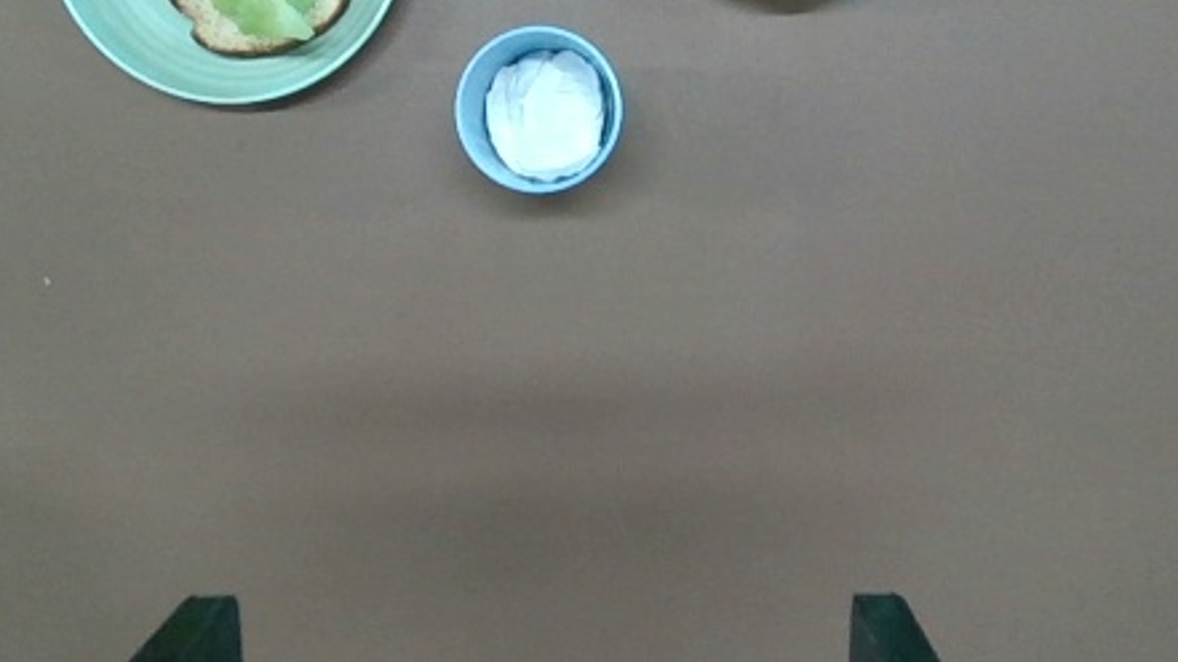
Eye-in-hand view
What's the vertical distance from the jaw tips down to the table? 43.7 cm
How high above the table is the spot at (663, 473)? 0.0 cm
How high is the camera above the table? 59.6 cm
